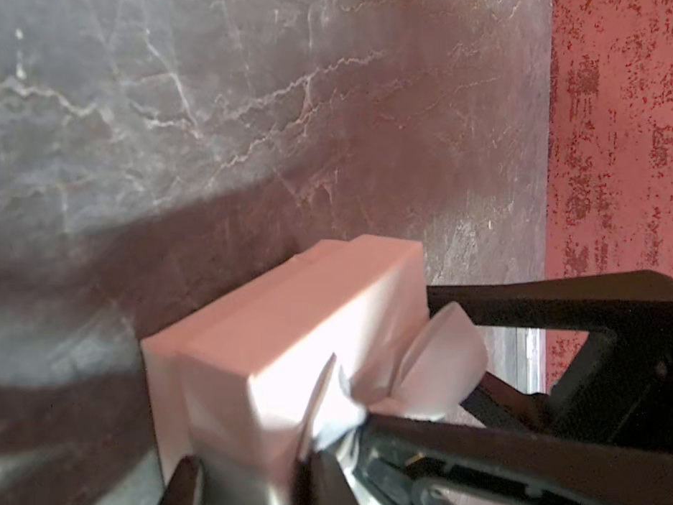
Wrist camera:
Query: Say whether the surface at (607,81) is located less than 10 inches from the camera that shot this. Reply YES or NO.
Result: NO.
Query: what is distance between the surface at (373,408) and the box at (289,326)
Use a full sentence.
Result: The straight-line distance between the surface at (373,408) and the box at (289,326) is 1.1 inches.
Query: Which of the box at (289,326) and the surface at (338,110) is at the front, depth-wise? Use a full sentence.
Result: Looking at the box at (289,326) and the surface at (338,110), the camera sits closer to the box at (289,326).
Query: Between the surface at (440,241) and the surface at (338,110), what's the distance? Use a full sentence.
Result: Measured point to point, the surface at (440,241) and the surface at (338,110) are 5.0 inches apart.
